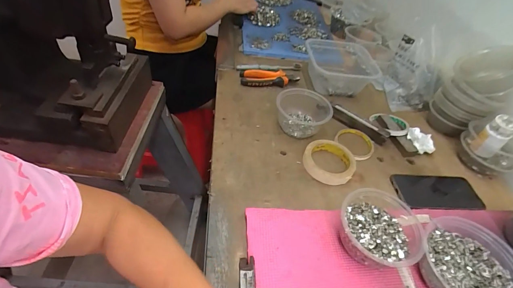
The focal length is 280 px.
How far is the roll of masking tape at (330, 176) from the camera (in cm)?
54.3
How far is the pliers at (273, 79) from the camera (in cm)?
71.3
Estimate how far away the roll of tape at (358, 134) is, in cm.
60.3
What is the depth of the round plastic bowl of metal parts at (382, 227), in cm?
41.7
